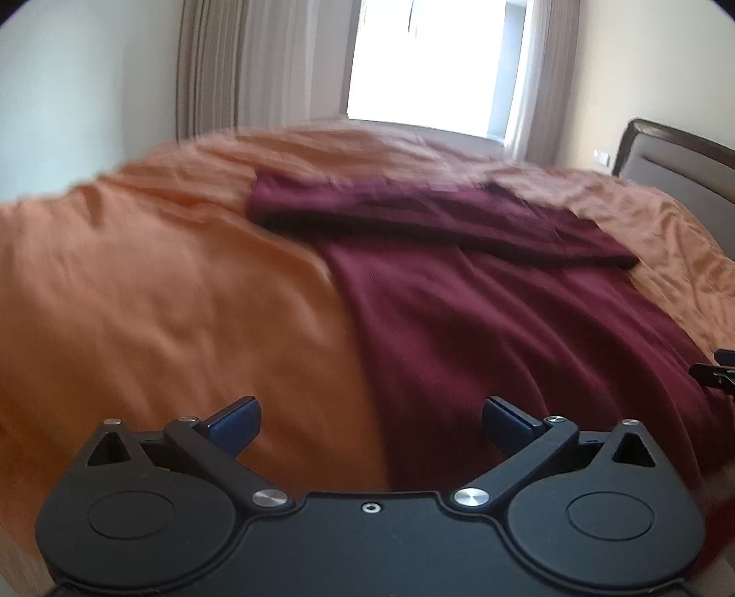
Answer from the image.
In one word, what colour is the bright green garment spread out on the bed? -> Maroon
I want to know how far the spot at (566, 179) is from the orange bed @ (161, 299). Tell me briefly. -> The distance of the spot at (566, 179) from the orange bed @ (161, 299) is about 102.4 centimeters.
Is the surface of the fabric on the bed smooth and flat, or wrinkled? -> The fabric on the bed is wrinkled, with soft folds and creases running across it.
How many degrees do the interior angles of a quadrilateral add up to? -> The interior angles of a quadrilateral add up to 360 degrees.
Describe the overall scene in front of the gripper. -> The view shows a bedroom with a large bed covered in bedding, and a dark garment laid out on top of it. Behind the bed is a bright window with curtains at its sides, and a headboard is visible on the right. The gripper's two dark jaws are at the bottom of the view.
